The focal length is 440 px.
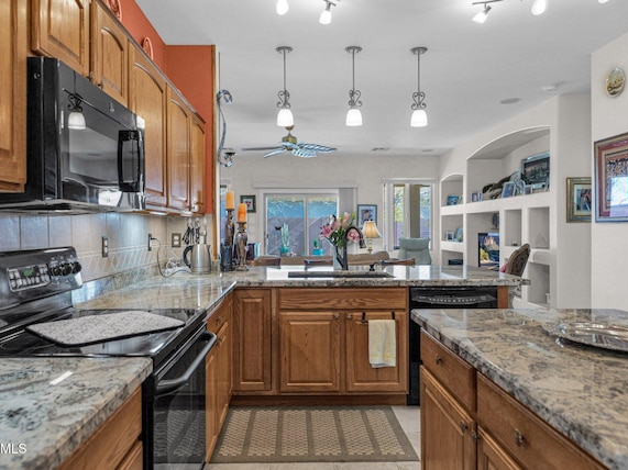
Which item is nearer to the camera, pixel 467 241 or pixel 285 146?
pixel 285 146

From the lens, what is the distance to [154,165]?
2.21 m

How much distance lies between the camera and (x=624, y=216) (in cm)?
334

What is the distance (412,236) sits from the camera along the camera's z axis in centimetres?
885

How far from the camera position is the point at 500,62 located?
3800mm

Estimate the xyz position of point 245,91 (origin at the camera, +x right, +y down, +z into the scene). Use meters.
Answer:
(-0.71, -1.48, 4.55)

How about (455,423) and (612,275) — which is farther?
(612,275)

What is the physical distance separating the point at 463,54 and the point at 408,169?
197 inches

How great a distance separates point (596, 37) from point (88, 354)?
3.91m

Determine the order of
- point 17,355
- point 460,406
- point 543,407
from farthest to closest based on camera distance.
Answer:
point 460,406 → point 17,355 → point 543,407

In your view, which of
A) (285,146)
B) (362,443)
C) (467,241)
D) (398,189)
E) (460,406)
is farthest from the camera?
(398,189)

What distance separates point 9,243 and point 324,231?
82.6 inches

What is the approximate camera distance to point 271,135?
21.9 feet

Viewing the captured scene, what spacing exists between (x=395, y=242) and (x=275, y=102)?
15.2 feet

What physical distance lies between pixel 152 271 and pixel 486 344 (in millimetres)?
2300

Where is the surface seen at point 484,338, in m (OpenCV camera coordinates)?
(0.49, 0.30, 1.29)

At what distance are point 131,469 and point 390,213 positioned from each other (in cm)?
799

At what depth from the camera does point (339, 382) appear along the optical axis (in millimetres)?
2867

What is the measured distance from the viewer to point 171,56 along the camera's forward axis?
11.3 ft

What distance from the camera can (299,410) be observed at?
288cm

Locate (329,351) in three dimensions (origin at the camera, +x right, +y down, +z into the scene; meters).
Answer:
(0.10, 0.75, 2.86)

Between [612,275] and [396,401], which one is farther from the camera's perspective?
[612,275]

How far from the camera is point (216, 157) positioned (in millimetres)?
3503
